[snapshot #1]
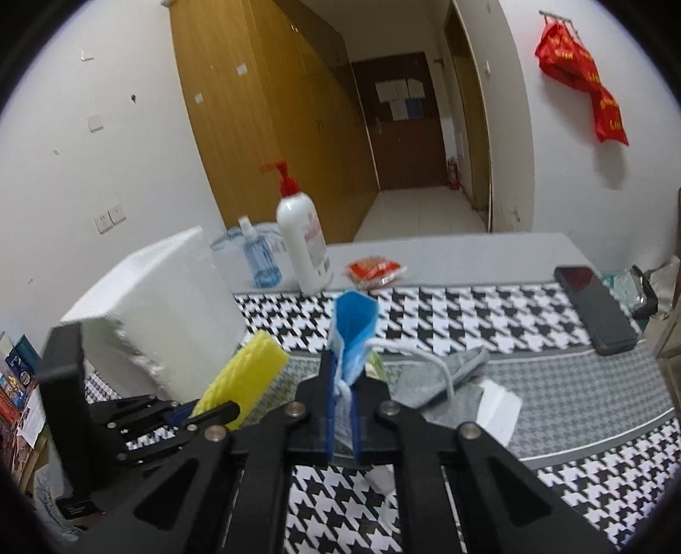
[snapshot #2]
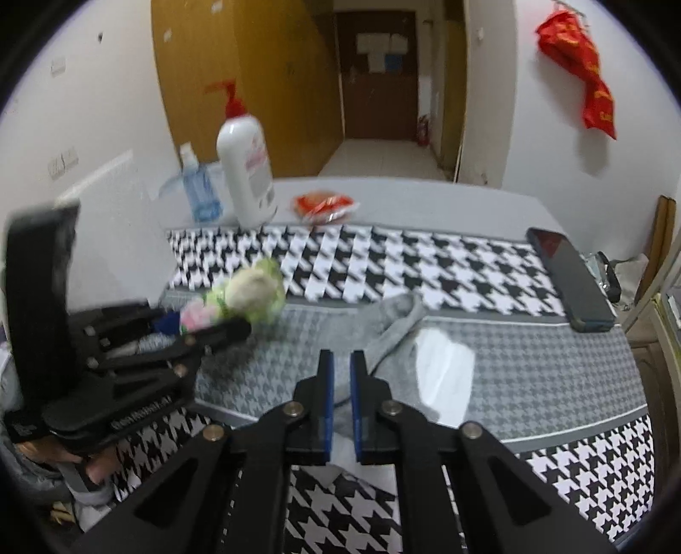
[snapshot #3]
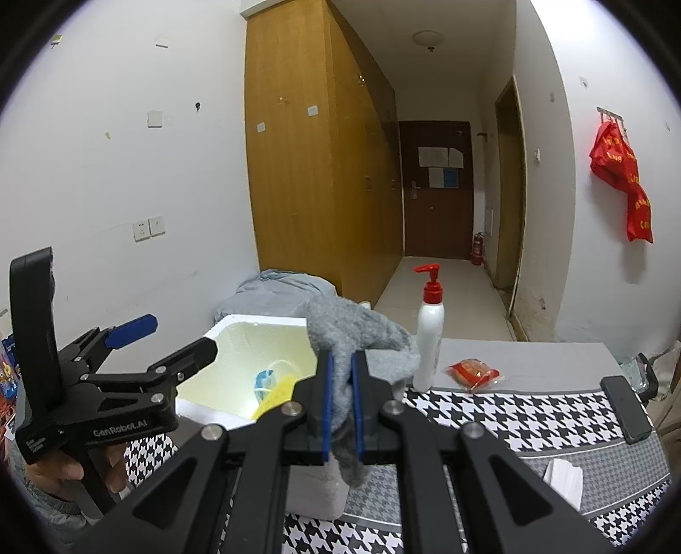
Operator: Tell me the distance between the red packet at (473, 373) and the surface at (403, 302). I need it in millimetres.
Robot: 2072 mm
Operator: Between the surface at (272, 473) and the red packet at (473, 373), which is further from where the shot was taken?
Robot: the red packet at (473, 373)
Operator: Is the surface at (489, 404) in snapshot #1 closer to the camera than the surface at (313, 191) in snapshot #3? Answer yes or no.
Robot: yes
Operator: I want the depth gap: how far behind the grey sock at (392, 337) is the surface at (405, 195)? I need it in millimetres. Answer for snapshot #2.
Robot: 191 mm
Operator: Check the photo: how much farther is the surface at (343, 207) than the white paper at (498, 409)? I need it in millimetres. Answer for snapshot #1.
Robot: 2029 mm
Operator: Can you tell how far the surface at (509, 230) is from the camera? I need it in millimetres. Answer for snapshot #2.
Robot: 294 mm
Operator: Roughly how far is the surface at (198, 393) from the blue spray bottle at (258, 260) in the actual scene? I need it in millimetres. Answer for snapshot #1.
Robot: 251 mm
